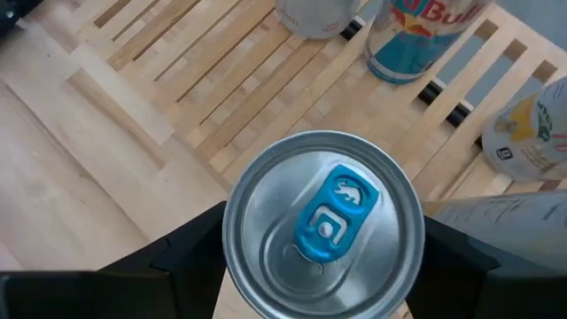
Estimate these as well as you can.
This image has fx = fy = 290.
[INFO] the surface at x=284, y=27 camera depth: 23.6 centimeters
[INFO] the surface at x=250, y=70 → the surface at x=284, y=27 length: 4.8 centimeters
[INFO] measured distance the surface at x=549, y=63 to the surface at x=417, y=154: 12.8 centimeters
